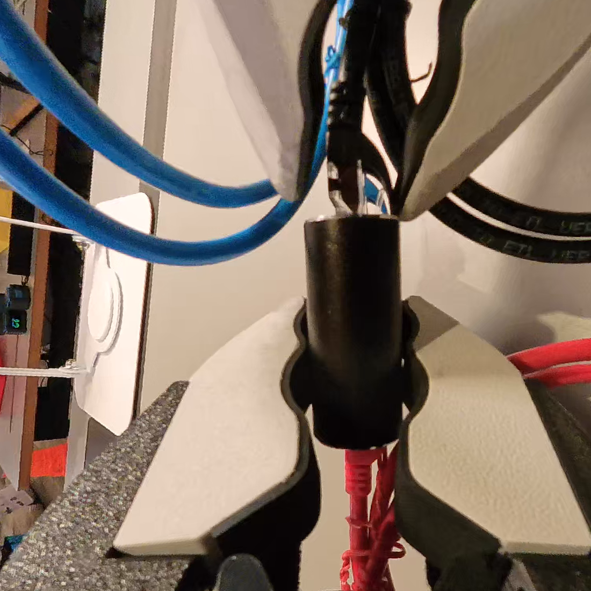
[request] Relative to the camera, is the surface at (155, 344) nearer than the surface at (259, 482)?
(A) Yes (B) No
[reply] B
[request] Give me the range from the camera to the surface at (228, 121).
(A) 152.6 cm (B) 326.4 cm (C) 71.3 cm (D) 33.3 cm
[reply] D
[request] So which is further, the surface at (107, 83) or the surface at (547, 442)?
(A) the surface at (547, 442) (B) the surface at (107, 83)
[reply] B
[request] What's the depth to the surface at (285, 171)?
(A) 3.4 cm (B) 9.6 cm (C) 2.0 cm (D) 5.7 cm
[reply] B
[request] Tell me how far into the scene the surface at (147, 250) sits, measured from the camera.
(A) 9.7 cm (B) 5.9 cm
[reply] A
